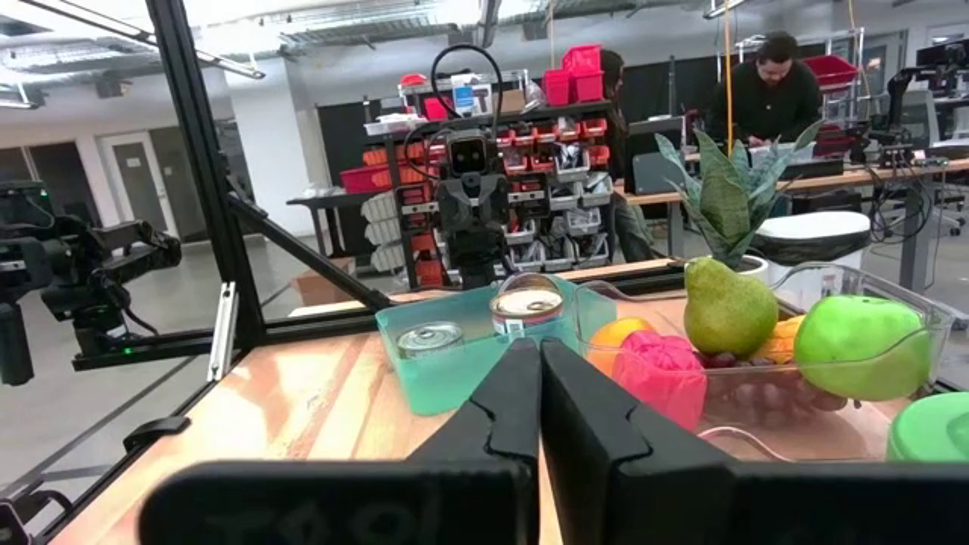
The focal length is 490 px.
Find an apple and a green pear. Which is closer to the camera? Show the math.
Apple: pixel (856, 326), depth ≈ 33.7 cm
Green pear: pixel (732, 303), depth ≈ 40.9 cm
Comparison: 33.7 < 40.9
Answer: apple
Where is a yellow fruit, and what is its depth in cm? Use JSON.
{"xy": [616, 330], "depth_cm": 44.4}
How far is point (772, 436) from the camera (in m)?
0.385
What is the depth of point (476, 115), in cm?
225.4
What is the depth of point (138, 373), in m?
2.965
